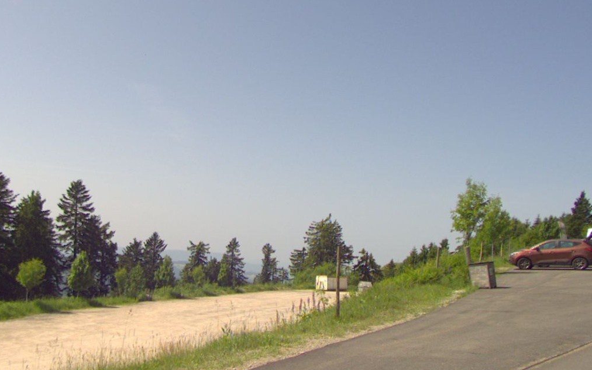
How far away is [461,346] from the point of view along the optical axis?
29.7 feet

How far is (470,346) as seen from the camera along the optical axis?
9.00 metres

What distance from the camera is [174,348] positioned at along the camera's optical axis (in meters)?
37.2

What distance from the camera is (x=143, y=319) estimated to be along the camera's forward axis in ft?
166

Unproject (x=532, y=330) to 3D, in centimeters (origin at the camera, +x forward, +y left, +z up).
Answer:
(1079, -404, -246)

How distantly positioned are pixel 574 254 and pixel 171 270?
169 ft

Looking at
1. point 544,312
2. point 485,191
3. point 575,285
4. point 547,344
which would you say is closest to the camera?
point 547,344

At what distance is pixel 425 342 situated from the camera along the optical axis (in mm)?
9417

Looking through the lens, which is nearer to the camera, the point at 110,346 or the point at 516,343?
the point at 516,343

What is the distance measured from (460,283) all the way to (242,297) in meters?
58.8

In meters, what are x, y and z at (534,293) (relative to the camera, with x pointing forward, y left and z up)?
(18.68, -6.98, -3.17)

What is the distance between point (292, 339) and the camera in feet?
33.1

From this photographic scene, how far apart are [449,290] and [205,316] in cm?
3893

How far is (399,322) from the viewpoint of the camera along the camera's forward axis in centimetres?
1261

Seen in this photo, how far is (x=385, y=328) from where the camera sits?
441 inches

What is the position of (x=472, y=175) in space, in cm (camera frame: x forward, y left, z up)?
(3238, -893, 40)

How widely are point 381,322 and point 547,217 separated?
233ft

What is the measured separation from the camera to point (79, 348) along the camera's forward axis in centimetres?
3491

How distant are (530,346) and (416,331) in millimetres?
2230

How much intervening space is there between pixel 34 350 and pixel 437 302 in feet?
86.0

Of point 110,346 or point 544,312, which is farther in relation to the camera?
point 110,346

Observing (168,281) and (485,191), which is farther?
(168,281)

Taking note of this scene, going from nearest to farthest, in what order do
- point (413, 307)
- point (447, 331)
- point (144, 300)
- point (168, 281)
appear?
1. point (447, 331)
2. point (413, 307)
3. point (144, 300)
4. point (168, 281)
